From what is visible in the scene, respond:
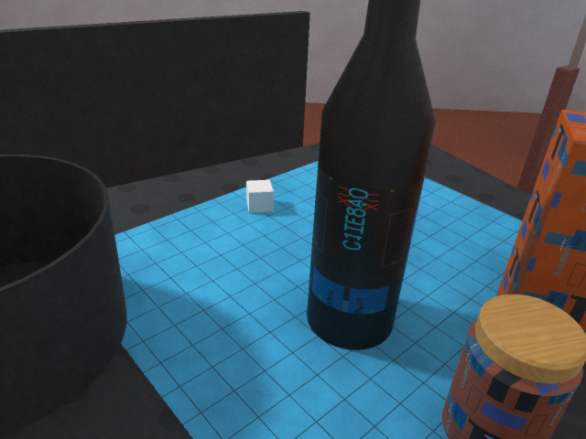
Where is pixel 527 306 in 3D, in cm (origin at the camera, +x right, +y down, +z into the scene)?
(14.2, 5.3, 29.3)

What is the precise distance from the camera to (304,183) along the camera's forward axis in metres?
0.632

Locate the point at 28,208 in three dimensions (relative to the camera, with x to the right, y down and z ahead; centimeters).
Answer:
(-23.9, -1.0, 43.6)

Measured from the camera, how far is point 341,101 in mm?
304

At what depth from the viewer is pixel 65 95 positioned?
81.5 cm

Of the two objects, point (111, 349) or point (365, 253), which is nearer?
point (365, 253)

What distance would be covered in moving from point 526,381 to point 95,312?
279 mm

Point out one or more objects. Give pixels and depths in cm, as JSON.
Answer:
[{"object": "jar", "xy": [515, 371], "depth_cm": 26.4}]

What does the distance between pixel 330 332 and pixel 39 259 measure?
0.289 m

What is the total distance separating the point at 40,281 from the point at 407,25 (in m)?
0.264

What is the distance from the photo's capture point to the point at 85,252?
31.5 centimetres

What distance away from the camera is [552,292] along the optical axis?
366 millimetres

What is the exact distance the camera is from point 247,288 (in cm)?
45.3

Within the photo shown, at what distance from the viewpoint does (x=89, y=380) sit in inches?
13.93

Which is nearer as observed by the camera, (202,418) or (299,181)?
(202,418)

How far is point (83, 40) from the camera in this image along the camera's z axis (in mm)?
789

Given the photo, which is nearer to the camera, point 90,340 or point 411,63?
point 411,63

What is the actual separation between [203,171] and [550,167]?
429 mm
